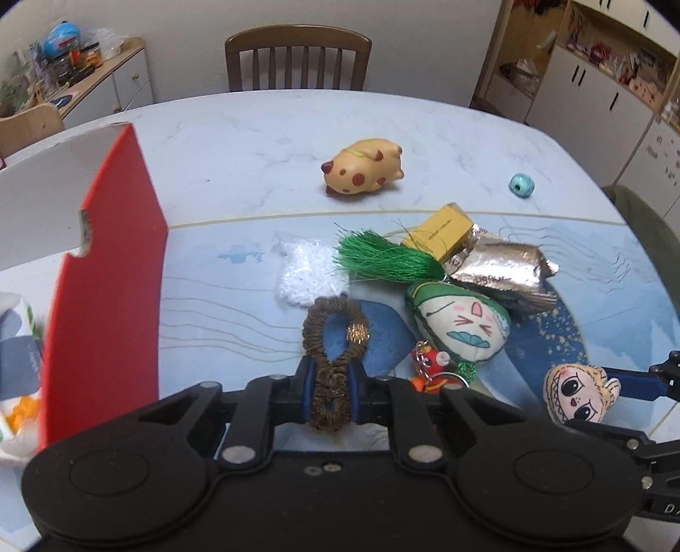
distance between the spot at pixel (215, 130) and the red box at (106, 272): 285 mm
the red box at (106, 272) distance to camera: 130 mm
how much farther the spot at pixel (265, 195) is than the green-hooded face pillow at (461, 323): 105 mm
lens-to-spot at pixel (239, 257) distance: 236 mm
